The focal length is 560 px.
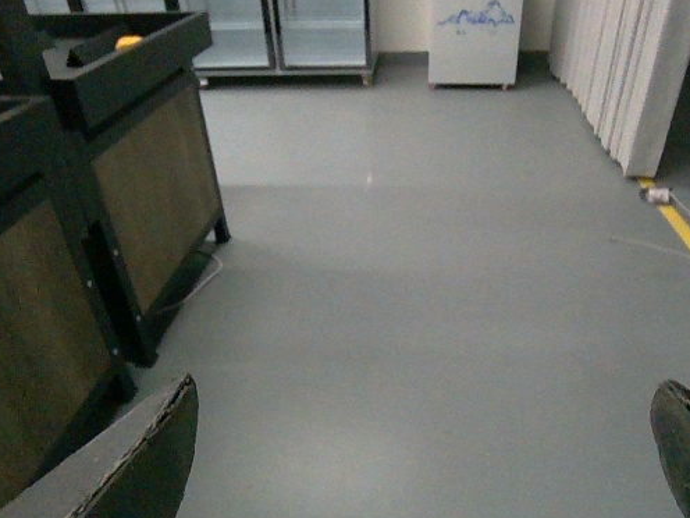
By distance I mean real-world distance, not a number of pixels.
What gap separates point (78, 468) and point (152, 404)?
0.051 ft

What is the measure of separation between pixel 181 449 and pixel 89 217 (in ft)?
3.819

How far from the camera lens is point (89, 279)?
115.1cm

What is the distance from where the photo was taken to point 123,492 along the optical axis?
7.6cm

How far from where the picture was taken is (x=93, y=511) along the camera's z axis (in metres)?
0.070

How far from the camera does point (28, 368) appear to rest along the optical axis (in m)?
0.981

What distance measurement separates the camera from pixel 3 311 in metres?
0.926

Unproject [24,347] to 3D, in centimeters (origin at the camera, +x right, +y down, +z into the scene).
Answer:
(-54.8, 15.2, 97.3)

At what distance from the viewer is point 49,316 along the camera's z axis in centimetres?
103.7

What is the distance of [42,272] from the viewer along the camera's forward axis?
1.016 metres

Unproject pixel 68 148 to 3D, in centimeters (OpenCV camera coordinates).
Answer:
(-52.3, -21.0, 108.5)

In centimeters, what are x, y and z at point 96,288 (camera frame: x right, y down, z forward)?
(-51.2, 6.3, 117.3)

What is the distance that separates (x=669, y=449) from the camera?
9.0 cm

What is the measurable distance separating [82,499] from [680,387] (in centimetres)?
9.2

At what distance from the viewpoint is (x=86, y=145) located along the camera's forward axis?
3.721ft
